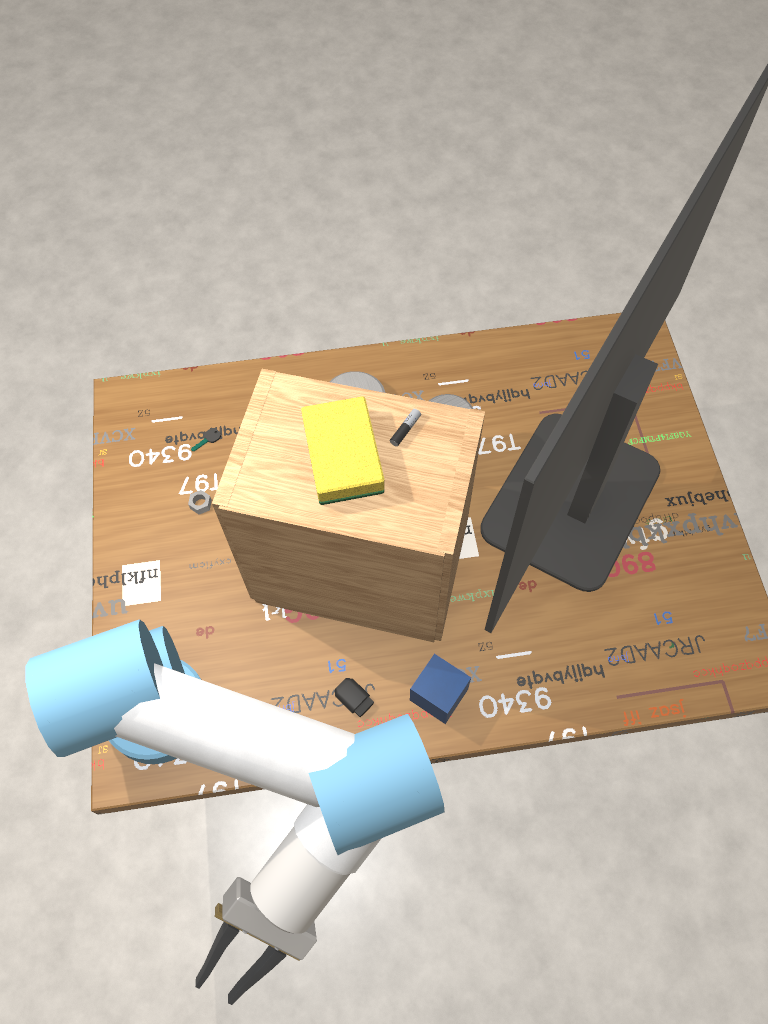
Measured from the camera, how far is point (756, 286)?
2.066 metres

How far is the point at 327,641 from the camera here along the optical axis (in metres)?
1.052

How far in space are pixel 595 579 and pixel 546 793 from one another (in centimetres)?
63.3

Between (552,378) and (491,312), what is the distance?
0.866 m

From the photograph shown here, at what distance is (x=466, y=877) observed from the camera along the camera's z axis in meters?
1.489

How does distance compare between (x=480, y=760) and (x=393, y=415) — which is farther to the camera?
(x=480, y=760)

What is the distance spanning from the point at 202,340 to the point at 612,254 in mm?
1001

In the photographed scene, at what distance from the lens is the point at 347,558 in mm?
885

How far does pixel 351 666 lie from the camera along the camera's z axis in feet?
3.405

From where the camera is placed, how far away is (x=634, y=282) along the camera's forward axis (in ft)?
6.813

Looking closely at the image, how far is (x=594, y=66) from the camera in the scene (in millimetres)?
2429

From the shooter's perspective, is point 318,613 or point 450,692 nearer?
point 450,692

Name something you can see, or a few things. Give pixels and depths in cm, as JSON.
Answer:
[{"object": "nut", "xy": [197, 497], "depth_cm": 113.6}, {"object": "sponge", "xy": [343, 450], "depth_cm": 84.8}]

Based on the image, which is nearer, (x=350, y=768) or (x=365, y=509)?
(x=350, y=768)

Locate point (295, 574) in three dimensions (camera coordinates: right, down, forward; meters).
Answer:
(-0.097, 0.068, 0.960)

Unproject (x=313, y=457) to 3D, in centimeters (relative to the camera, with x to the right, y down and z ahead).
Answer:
(-6.8, -5.3, 84.5)

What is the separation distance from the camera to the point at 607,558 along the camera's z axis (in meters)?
1.086

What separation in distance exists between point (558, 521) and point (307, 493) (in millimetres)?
390
